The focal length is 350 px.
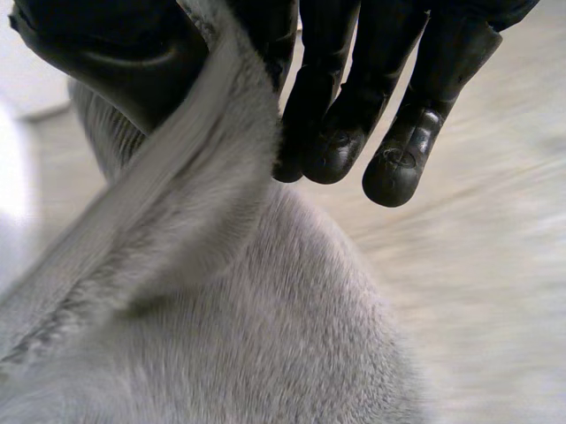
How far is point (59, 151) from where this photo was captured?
2.592ft

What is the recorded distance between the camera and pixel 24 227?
2.231 feet

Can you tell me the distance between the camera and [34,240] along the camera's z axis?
69.0 centimetres

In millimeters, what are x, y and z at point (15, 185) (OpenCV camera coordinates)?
(-538, -49, 702)

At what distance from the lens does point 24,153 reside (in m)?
0.774

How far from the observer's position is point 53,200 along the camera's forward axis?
2.400 feet

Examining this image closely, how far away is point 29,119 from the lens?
0.823m

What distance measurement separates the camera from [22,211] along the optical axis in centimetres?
69.3

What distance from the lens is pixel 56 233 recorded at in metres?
0.696

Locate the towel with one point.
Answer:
(266, 336)
